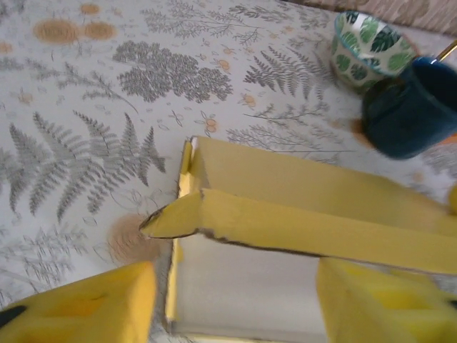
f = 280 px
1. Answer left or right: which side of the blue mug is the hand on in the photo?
left
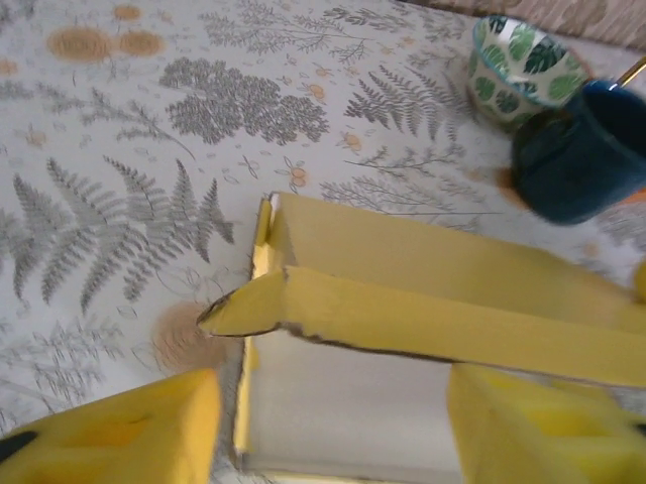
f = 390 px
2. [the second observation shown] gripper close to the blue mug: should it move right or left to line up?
right
